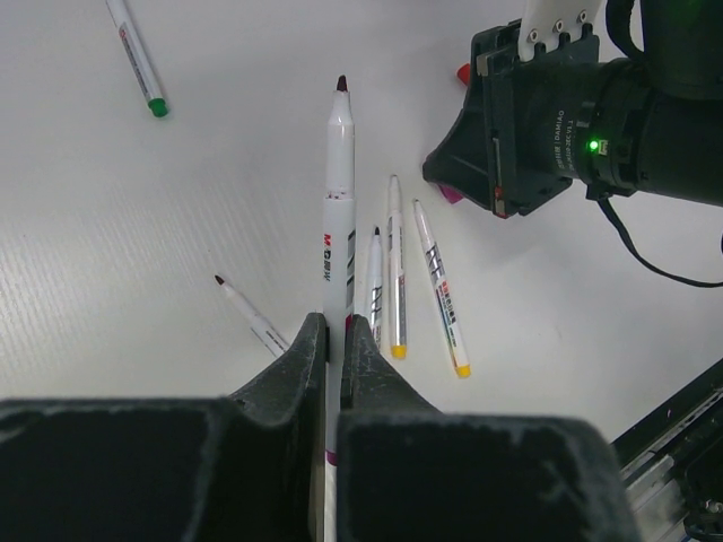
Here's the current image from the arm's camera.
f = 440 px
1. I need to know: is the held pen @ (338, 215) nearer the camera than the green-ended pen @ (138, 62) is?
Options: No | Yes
Yes
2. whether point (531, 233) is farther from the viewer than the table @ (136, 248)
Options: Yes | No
Yes
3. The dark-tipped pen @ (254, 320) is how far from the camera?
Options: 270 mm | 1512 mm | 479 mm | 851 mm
270 mm
